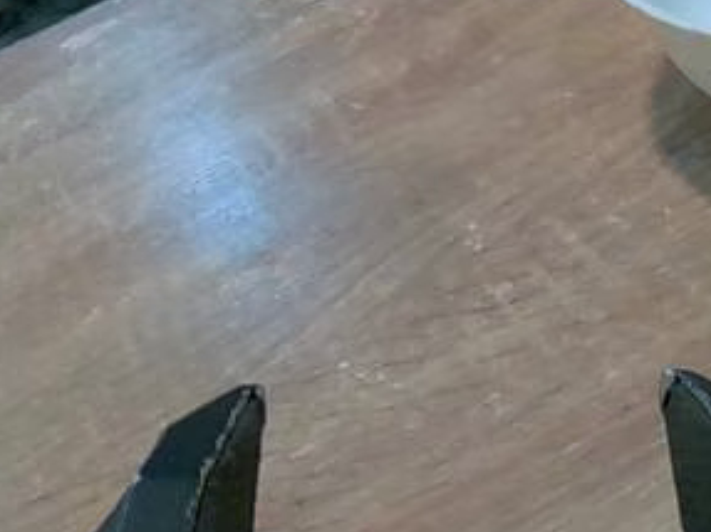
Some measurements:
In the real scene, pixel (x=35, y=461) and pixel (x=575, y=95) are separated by 188 millimetres, point to point.
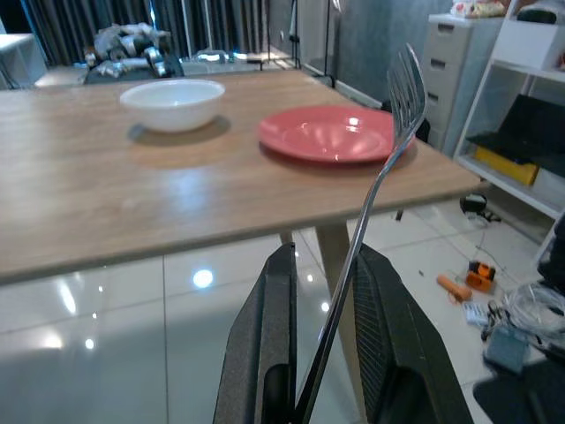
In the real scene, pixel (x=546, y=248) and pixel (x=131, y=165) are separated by 1342 millimetres, point to point.
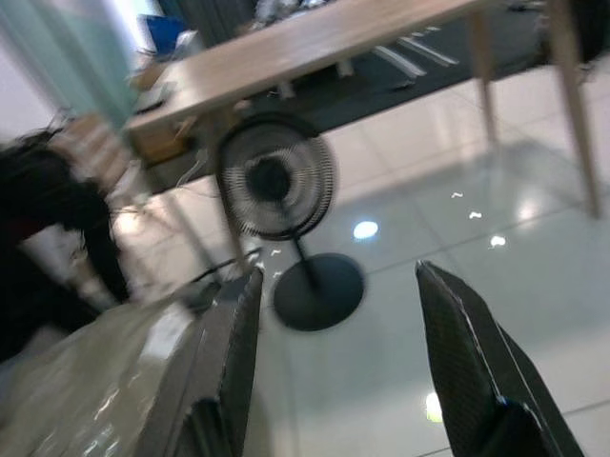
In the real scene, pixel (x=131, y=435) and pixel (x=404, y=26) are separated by 858 millimetres, point to point.
